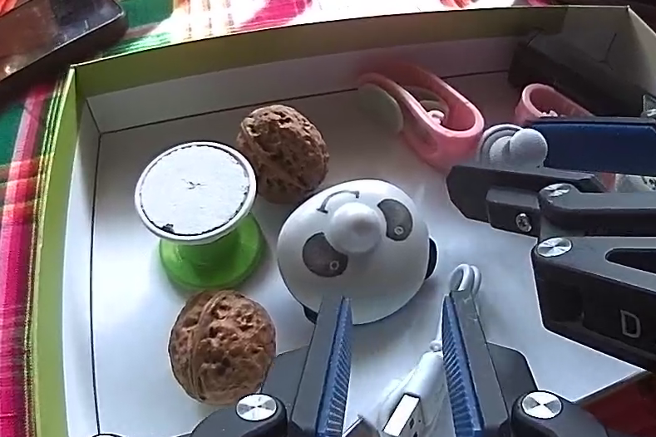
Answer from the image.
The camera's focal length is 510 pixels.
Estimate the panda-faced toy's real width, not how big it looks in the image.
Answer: 4.4 centimeters
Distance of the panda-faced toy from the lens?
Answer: 13.9 centimeters
